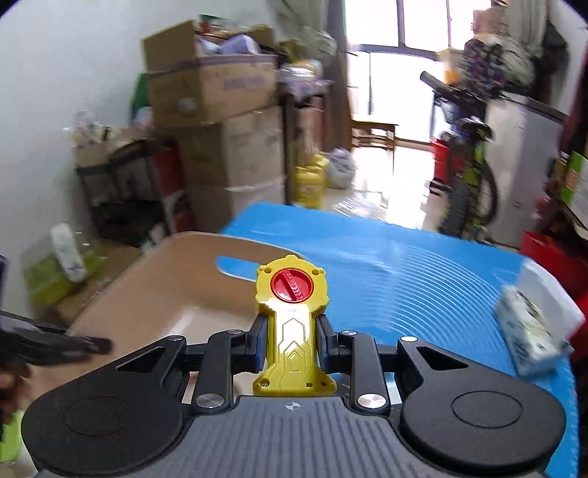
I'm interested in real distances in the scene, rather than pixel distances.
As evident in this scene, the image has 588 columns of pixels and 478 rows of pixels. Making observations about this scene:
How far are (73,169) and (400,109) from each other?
9.816 feet

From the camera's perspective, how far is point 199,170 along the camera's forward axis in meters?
0.964

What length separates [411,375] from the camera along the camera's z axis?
7.1 cm

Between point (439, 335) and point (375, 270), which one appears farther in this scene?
point (375, 270)

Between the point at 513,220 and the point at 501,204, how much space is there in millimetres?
109

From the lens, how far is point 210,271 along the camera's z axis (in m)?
0.354

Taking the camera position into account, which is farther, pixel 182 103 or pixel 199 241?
pixel 182 103

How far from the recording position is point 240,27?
1.176 m

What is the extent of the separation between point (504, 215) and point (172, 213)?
1.639 metres

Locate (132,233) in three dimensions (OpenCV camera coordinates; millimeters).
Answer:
(-616, -97, 927)

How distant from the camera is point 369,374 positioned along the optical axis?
6.8cm

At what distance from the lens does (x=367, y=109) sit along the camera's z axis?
2.640 metres

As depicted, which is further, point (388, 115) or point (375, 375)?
point (388, 115)

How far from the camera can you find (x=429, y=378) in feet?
0.200

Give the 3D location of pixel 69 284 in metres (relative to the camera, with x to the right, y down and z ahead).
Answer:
(-0.764, 0.088, 0.704)

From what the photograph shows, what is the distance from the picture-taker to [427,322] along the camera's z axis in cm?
34.6

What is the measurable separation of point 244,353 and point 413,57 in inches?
126.15

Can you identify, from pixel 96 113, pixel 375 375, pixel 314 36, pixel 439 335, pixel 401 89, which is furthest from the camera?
pixel 401 89

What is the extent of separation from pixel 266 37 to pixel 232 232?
91.9 centimetres

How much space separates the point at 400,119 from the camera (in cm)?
260.8

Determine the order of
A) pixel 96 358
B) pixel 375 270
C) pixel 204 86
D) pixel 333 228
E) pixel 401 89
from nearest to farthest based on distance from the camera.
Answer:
1. pixel 96 358
2. pixel 375 270
3. pixel 333 228
4. pixel 204 86
5. pixel 401 89

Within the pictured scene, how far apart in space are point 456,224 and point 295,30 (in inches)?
66.95

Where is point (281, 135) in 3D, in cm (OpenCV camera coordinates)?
(-5.3, -57.6, 119.0)
